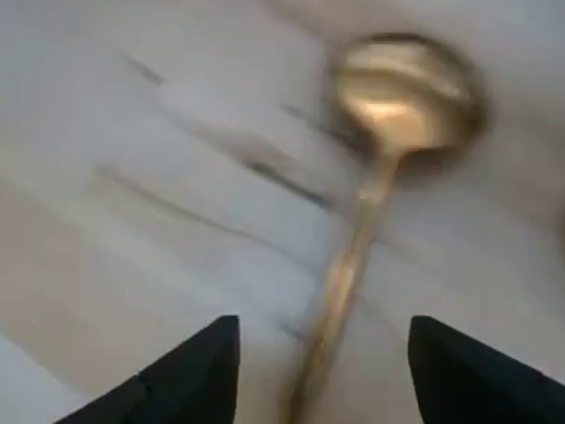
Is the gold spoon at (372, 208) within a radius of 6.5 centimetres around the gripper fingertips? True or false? true
